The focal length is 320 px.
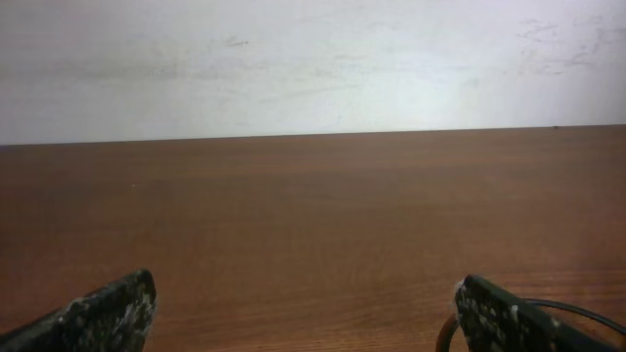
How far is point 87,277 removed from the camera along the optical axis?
316 millimetres

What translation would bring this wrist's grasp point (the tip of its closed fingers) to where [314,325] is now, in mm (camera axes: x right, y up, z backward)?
(2, -94, -178)

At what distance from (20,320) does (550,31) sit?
85.6cm

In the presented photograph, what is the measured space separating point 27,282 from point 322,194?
33.5 cm

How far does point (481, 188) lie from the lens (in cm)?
46.7

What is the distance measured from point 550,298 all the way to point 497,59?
18.55 inches

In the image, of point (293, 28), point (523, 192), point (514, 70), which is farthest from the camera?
point (514, 70)

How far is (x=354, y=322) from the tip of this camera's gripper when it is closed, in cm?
20.7

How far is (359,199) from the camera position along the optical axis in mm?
439

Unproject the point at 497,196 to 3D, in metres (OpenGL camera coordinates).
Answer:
(0.261, -0.028, -0.449)

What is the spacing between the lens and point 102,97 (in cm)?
55.7

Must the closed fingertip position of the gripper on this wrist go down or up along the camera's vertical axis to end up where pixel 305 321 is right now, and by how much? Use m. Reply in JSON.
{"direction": "down", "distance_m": 0.092}

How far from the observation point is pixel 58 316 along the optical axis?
0.211 feet

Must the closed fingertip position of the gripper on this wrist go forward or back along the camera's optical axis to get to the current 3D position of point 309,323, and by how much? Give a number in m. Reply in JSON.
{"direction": "forward", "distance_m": 0.179}

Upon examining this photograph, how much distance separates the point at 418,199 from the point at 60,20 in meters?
0.611

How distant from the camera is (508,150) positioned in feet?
1.909

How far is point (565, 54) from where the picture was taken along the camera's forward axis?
0.607 metres

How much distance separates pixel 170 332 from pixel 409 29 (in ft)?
1.857

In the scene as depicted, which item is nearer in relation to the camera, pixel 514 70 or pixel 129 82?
pixel 129 82

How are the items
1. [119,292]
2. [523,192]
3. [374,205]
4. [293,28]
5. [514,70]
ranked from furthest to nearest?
1. [514,70]
2. [293,28]
3. [523,192]
4. [374,205]
5. [119,292]

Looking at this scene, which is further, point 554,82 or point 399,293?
point 554,82

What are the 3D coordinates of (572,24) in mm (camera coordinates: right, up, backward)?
(478, 280, -581)

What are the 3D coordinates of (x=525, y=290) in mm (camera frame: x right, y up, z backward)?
(206, -111, -306)

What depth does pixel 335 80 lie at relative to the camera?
0.588 metres

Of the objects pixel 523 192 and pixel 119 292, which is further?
pixel 523 192

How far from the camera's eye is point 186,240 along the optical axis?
1.195 feet

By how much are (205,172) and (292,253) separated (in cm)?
23.1
